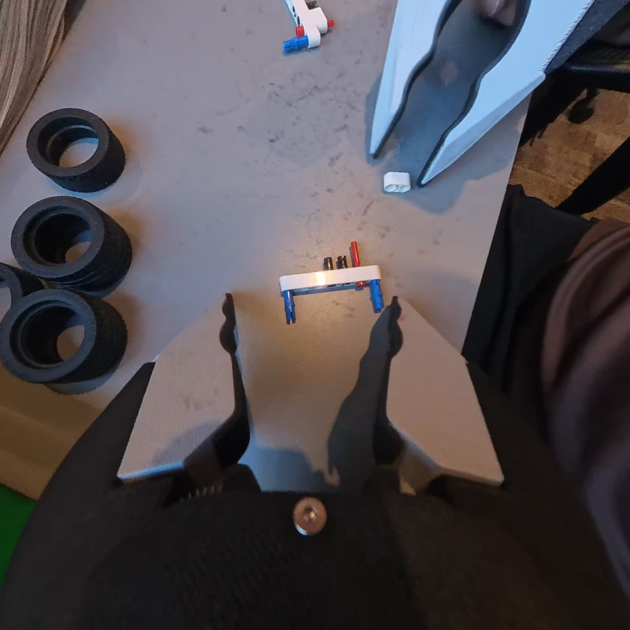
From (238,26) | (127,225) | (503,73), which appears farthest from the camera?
(238,26)

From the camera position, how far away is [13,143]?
16.1 cm

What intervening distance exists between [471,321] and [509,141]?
13.9cm

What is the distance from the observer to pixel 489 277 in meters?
0.26

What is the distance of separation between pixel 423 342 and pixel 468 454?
4.2cm

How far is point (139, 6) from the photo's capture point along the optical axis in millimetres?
185

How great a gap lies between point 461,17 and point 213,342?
0.907 feet

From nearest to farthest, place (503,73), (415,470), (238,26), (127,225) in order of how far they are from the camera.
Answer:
(415,470), (503,73), (127,225), (238,26)

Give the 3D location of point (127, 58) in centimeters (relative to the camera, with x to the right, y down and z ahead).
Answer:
(-11.8, -16.0, 17.7)

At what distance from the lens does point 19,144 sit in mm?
161

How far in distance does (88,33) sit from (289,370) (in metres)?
0.25

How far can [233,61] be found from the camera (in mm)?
182

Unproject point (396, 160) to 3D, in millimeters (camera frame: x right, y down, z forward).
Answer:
(50, -96, 175)

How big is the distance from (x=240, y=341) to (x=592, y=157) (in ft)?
4.78

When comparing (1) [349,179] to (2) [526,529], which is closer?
(2) [526,529]

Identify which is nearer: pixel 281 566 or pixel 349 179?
pixel 281 566

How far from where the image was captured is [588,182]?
368 mm

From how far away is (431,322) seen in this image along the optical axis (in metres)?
0.16

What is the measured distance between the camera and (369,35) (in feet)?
0.63

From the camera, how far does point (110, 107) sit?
170 millimetres

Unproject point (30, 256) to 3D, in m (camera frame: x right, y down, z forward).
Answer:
(-0.131, -0.027, 0.128)

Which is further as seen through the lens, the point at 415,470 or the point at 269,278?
the point at 269,278

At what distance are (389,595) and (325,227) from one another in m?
0.15
